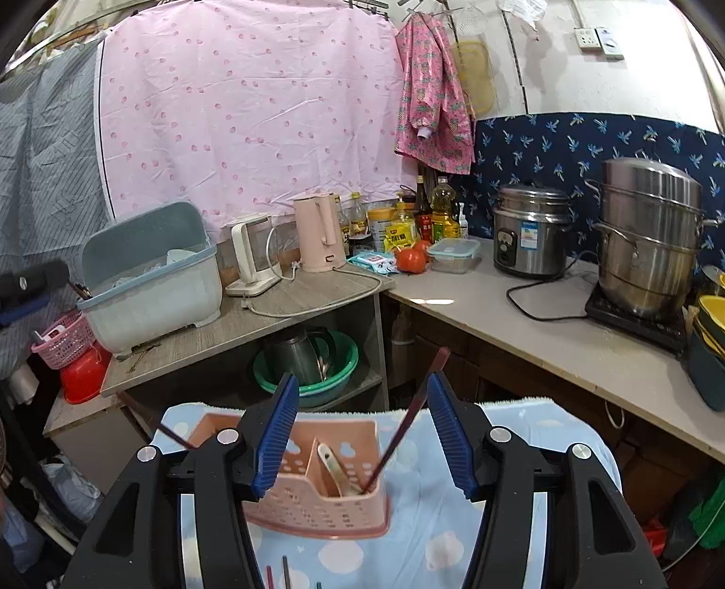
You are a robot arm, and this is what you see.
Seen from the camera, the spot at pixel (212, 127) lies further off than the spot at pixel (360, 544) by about 48 cm.
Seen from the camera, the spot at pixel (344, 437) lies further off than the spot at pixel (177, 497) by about 19 cm.
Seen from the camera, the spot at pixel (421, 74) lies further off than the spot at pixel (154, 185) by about 19 cm.
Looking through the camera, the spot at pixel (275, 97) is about 80 cm away.
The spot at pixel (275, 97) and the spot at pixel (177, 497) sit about 107 cm from each other.
